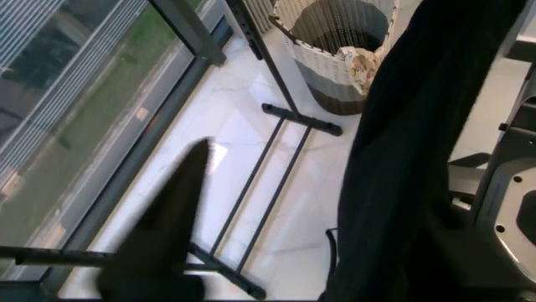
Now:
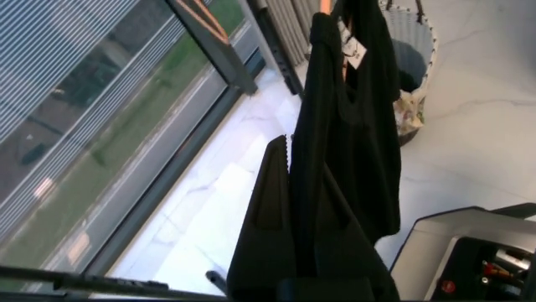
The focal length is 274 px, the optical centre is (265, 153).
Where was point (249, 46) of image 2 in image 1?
[215, 15]
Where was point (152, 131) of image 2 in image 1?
[122, 112]
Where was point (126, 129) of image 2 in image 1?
[92, 111]
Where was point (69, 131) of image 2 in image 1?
[29, 115]
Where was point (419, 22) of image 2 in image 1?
out of view
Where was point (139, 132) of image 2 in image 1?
[107, 114]
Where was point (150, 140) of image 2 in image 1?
[120, 121]
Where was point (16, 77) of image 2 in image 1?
out of view
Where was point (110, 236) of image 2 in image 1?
[89, 222]
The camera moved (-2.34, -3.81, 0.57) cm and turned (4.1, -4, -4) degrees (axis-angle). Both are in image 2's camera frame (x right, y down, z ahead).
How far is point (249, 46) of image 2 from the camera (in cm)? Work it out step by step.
In image 1: (215, 15)
Lens distortion: small
Corrected for the turn = (215, 15) rotated by (-4.1, 4, 4) degrees = (244, 38)
Shift in y = 38 - 46 = -8 px, too small to triangulate
Depth by eye ≈ 165.2 cm
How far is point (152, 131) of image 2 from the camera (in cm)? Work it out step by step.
In image 1: (122, 112)
Lens distortion: small
Corrected for the turn = (122, 112) rotated by (-4.1, 4, 4) degrees = (149, 124)
Shift in y = 124 - 131 = -7 px, too small to triangulate
Depth by eye ≈ 140.4 cm
